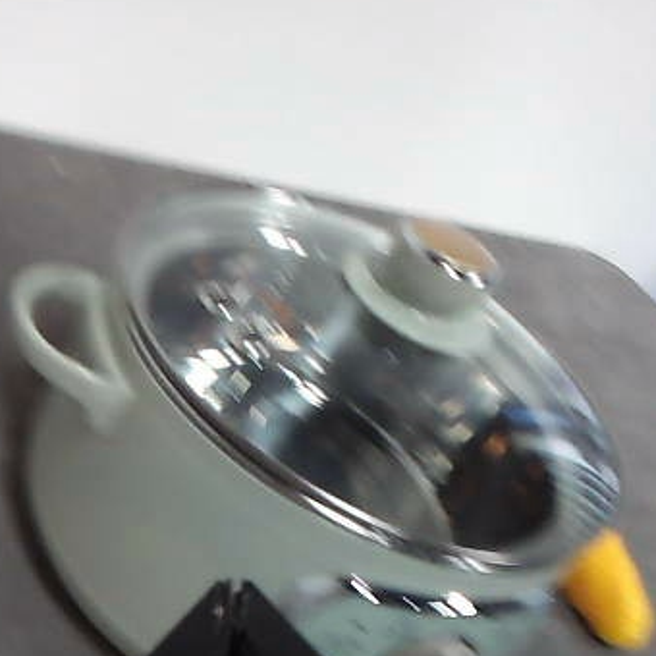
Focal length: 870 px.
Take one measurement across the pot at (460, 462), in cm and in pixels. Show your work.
Actual span ~ 22.9 cm
Edge pixels: (51, 382), (606, 518)
Span in the image = sqrt((606 - 51)**2 + (518 - 382)**2) = 571 px
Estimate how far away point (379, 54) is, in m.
0.796
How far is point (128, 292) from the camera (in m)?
0.338
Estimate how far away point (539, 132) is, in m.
0.934
